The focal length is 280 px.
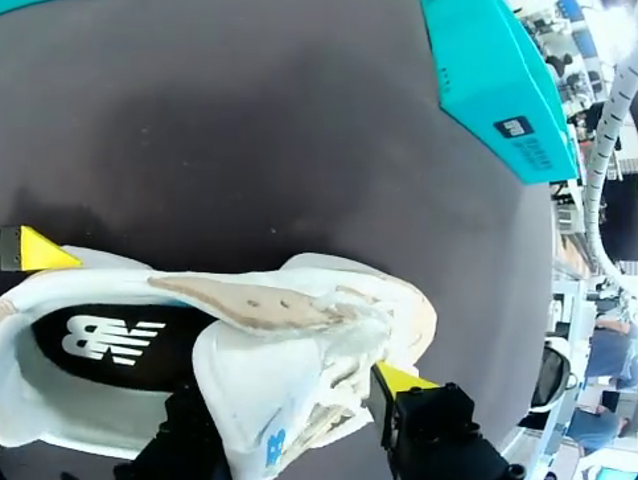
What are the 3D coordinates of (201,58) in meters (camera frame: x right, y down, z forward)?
(-0.093, -0.146, 0.173)

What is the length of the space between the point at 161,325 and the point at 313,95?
213 millimetres

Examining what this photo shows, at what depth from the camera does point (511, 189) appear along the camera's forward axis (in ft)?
1.447

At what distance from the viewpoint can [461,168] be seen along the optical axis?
0.338m

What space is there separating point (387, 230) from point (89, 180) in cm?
25.0

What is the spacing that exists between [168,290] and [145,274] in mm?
13

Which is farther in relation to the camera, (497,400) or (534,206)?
(534,206)

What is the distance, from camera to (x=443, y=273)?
0.987ft

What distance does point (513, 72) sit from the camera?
8.75 inches

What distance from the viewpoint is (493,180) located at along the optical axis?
394mm

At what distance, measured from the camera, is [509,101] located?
0.264 meters

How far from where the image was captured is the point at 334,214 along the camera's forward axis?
0.746 ft

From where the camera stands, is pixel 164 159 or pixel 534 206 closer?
pixel 164 159

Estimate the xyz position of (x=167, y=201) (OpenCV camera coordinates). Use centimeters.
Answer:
(-10.0, -2.7, 16.3)

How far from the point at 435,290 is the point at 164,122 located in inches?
12.05

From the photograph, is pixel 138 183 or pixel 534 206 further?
pixel 534 206

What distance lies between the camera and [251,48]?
0.195m

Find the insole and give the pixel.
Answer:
[79,362]

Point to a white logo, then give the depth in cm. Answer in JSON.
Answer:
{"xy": [116, 333], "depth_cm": 10.6}
